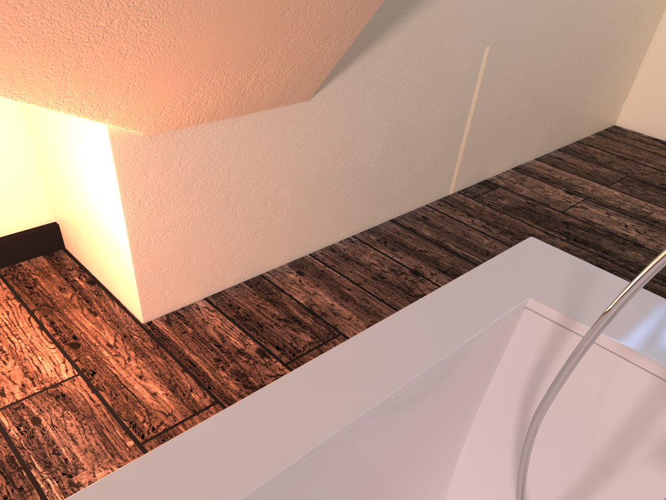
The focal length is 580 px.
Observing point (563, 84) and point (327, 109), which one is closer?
point (327, 109)

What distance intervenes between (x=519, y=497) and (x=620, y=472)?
0.45 feet

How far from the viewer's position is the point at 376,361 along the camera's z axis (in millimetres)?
616

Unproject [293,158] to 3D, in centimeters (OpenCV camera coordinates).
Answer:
(-12, -34, 170)

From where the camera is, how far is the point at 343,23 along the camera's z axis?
1.32 metres

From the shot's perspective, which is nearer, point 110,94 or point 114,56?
point 114,56

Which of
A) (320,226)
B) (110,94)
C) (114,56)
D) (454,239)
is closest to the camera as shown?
(114,56)

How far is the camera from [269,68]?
1.33 metres

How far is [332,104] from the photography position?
5.58 feet

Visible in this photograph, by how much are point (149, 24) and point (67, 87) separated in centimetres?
19

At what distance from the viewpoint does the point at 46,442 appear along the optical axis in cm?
131

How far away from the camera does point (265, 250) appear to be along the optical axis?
1839 mm

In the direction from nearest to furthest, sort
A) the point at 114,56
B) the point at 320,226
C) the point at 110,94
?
the point at 114,56 → the point at 110,94 → the point at 320,226

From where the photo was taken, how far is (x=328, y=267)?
76.8 inches

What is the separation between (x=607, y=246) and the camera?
2202 mm

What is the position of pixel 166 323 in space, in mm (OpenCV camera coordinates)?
(-480, 146, 1657)

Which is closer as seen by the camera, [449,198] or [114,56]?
[114,56]

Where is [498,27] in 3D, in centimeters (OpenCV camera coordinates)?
(60, -88, 208)

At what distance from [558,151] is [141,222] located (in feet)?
7.57

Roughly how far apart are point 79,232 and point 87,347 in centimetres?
38

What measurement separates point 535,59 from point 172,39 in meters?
1.80

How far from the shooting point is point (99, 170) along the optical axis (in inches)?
55.0

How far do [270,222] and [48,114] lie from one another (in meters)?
0.67
